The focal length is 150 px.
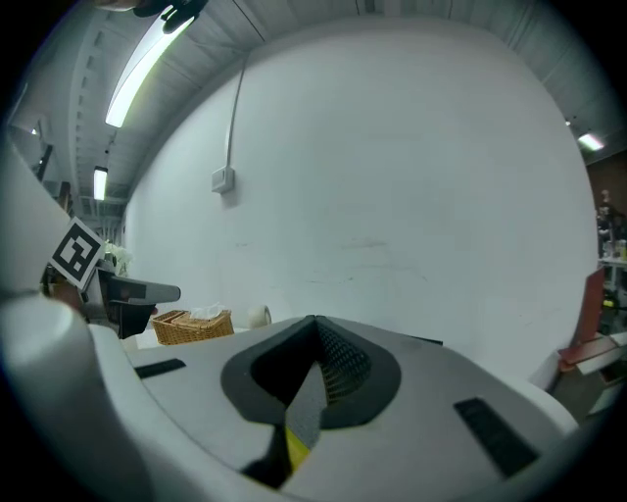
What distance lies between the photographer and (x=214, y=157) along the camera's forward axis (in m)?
0.571

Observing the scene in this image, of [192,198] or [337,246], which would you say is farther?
[192,198]

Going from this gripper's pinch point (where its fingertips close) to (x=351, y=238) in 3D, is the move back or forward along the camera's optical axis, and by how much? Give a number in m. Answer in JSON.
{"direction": "forward", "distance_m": 0.280}

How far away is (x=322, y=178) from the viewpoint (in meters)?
0.408

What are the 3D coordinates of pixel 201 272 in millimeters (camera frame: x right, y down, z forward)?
(-545, 129, 600)

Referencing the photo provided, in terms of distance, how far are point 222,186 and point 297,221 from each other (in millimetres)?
341

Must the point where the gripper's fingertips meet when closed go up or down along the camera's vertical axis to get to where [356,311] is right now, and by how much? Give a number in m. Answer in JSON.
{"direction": "down", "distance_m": 0.131}

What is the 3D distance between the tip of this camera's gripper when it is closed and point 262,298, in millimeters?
436

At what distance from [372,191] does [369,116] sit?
25.5cm

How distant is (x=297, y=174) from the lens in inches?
17.04

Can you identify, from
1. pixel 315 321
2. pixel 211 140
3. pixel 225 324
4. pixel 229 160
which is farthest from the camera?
pixel 211 140

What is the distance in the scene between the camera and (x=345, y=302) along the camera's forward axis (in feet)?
1.289

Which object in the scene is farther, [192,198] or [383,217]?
[192,198]

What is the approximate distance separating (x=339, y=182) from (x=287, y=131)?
0.283 metres

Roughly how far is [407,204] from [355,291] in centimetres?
26.8

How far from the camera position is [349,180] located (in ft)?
1.262

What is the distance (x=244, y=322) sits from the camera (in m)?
0.511

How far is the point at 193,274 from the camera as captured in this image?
0.627 metres

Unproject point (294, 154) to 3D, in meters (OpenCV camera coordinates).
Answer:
(-0.068, -0.294, 0.435)

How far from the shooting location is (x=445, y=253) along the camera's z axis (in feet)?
1.009

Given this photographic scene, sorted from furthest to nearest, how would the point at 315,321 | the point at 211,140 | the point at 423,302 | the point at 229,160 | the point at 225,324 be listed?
the point at 211,140, the point at 229,160, the point at 225,324, the point at 423,302, the point at 315,321

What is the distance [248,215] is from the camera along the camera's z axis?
495mm

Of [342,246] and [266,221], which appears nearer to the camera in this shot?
[342,246]

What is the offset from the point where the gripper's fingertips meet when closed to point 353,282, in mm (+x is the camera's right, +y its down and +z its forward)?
(109, 49, 280)

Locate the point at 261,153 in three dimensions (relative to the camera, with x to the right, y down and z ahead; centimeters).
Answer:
(-20.0, -33.8, 47.7)

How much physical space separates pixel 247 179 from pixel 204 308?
469 mm

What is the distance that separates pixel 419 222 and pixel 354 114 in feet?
1.260
